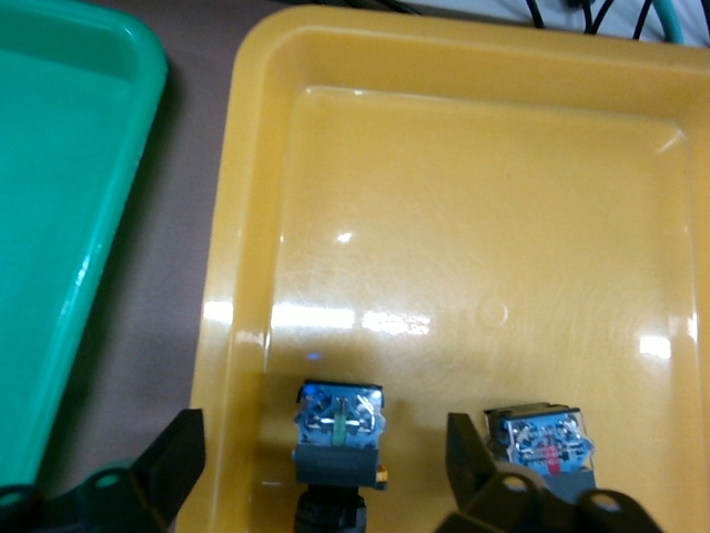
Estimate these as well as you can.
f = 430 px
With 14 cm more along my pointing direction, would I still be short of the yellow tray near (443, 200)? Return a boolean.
False
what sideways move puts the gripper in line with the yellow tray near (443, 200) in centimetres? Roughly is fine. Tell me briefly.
Just about 6 cm right.
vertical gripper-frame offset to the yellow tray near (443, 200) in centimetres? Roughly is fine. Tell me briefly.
A correction of 9 cm up.
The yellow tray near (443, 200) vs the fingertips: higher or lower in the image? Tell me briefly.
In the image, the yellow tray near (443, 200) appears higher than the fingertips.
